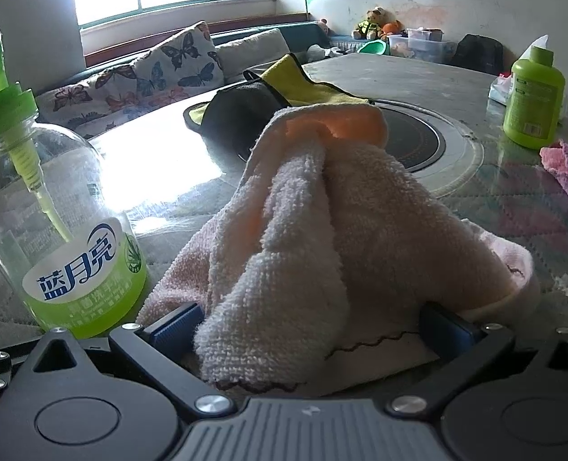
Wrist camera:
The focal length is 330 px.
which one is more distant pixel (73, 100) or pixel (241, 99)
Answer in a sentence.
Comparing how far pixel (73, 100) and pixel (241, 99) are from the camera, the farther is pixel (73, 100).
From the camera's point of view, which is nearer: pixel (485, 41) or pixel (545, 92)? Answer in a sentence.
Of pixel (485, 41) and pixel (545, 92), the one in front from the camera's view is pixel (545, 92).
Pixel (248, 371) or pixel (263, 216), farther from camera? Answer in a sentence.
Of pixel (248, 371) and pixel (263, 216), the one farther from the camera is pixel (263, 216).
